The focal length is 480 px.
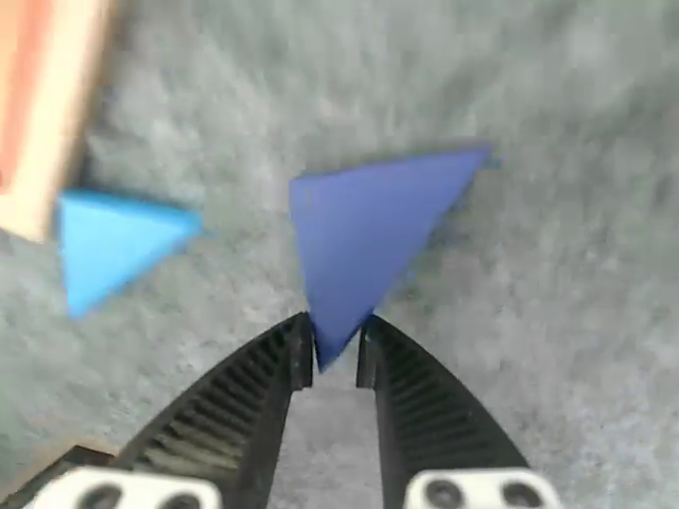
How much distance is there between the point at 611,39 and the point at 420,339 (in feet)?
0.30

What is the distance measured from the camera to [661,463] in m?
0.17

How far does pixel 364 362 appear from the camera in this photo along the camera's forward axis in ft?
0.39

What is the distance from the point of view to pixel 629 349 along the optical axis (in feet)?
0.48

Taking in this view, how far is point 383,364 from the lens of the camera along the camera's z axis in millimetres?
110

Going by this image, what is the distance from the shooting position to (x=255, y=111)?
116 millimetres

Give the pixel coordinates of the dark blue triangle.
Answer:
(366,228)

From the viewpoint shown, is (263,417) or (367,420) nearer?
(263,417)

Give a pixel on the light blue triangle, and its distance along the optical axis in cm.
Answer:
(111,242), 12.2 cm

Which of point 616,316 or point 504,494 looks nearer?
point 504,494

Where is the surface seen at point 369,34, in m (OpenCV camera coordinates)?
(0.004, -0.050, 0.109)

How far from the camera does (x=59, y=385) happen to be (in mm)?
148

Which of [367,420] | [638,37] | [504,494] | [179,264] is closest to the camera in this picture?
[504,494]

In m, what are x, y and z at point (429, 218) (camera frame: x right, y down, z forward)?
(0.019, -0.009, 0.118)

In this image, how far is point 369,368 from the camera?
0.12 m

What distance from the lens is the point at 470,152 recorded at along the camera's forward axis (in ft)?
0.39

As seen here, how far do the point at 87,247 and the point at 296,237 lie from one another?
0.05 metres

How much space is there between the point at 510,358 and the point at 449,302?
2.8 centimetres

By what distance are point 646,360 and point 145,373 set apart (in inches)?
6.02
